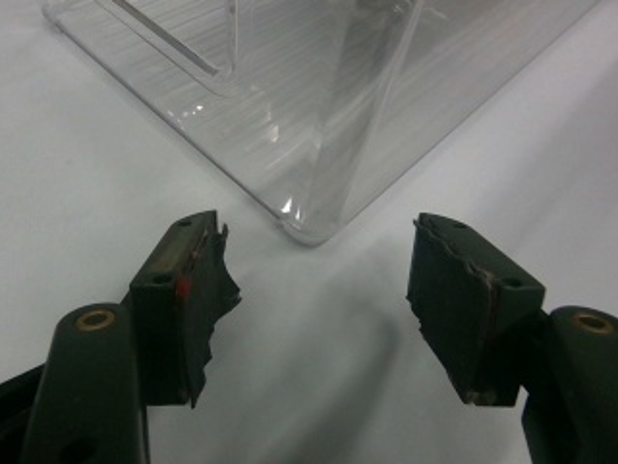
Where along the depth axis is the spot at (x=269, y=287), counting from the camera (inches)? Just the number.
4.8
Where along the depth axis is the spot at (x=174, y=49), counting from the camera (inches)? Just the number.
7.0
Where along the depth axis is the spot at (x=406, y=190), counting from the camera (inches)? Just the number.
5.9
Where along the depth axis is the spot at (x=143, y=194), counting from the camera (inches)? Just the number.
5.2
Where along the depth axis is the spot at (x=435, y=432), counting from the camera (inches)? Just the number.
4.2
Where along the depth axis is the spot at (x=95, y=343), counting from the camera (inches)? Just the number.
2.3
